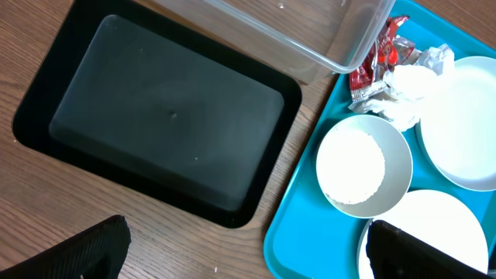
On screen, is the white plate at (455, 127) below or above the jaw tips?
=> above
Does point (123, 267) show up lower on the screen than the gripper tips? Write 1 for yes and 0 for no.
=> 1
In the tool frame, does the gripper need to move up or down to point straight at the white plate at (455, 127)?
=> down
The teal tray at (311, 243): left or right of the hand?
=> right
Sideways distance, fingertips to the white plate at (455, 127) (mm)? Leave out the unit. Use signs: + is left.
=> -296
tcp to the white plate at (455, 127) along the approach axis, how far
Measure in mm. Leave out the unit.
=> 260
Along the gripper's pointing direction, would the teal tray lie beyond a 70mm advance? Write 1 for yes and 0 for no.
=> 1
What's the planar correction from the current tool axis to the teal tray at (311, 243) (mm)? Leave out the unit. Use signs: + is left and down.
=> -82, 193
